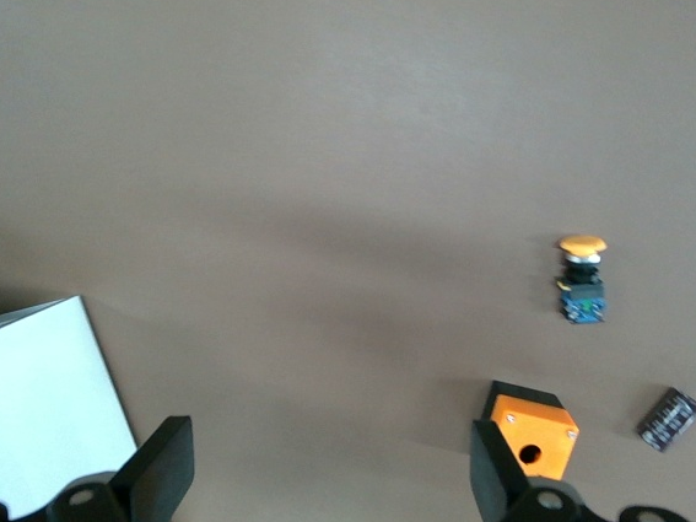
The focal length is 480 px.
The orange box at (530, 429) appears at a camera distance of 442 millimeters.
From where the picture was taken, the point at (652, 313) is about 466 millimeters away.
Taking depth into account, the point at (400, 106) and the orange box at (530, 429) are 330 millimeters apart.
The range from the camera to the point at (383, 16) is 430 millimeters.
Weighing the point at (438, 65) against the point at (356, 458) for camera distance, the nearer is the point at (438, 65).
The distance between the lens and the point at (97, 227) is 506 millimeters.
